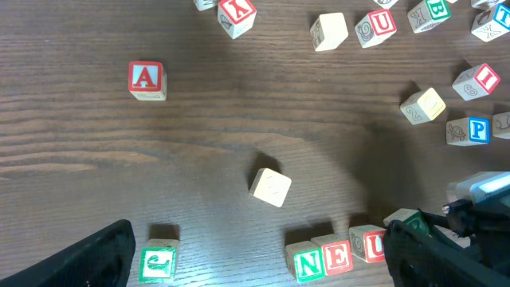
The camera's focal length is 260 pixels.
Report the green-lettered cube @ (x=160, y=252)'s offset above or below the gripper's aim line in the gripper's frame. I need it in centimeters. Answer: down 11.5 cm
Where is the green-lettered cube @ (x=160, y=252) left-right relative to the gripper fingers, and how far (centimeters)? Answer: left 8.5 cm
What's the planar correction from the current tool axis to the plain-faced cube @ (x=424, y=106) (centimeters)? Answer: right 19.6 cm and down 2.0 cm
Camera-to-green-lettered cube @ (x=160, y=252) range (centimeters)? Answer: 22.9 cm
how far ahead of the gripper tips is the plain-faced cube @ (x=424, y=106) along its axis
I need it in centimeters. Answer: 21.8 cm
